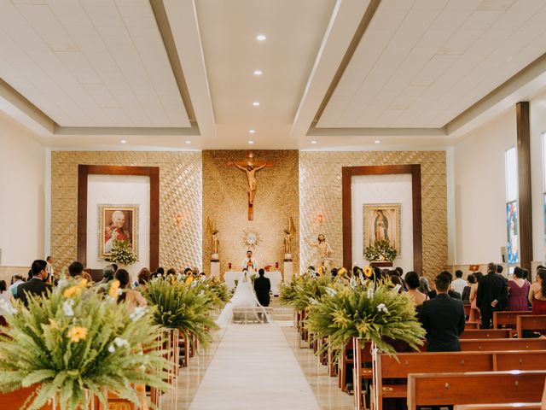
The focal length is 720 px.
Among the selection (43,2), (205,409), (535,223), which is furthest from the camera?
(535,223)

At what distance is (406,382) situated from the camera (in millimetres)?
6973

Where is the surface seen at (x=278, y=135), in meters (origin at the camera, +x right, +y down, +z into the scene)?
(0.18, -2.20, 22.88)

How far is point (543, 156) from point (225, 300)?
8376 mm

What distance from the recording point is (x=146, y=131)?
73.0ft

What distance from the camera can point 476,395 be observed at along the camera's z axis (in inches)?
188

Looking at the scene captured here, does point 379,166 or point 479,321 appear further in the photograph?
point 379,166

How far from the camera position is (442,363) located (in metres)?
5.88

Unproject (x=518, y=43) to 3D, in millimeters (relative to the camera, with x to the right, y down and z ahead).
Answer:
(4767, -3142, 14039)

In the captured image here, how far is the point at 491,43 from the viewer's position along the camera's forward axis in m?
14.0

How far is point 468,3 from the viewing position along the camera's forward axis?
11906mm

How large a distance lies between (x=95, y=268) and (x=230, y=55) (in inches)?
443

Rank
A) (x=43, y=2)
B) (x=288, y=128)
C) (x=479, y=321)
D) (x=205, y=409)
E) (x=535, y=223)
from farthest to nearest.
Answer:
(x=288, y=128) → (x=535, y=223) → (x=479, y=321) → (x=43, y=2) → (x=205, y=409)

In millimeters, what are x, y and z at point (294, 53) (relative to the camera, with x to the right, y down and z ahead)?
(451, -3141, 14984)

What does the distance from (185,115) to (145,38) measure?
670 centimetres

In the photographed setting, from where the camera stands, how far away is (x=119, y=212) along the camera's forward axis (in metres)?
24.3

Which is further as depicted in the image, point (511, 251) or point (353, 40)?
point (511, 251)

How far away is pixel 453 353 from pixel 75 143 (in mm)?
19520

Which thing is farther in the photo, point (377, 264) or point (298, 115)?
point (377, 264)

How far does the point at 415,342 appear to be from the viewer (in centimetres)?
707

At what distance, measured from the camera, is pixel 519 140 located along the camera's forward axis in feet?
58.6

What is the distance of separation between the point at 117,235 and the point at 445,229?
11.0m

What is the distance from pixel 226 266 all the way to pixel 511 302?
46.5ft
